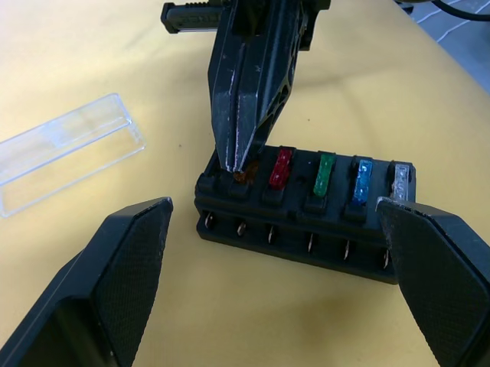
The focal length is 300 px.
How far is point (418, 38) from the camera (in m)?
0.237
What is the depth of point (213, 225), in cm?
14.6
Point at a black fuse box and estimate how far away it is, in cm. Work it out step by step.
Pixel: (288, 223)
Edges: (291, 259), (314, 151)
Size in pixels = √((314 − 291)² + (259 − 151)²) = 110 px
Real size ≈ 4.9 cm
Depth = focal length × real size / size in pixels = 300 × 4.9 / 110 = 13.4 cm
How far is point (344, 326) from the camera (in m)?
0.122
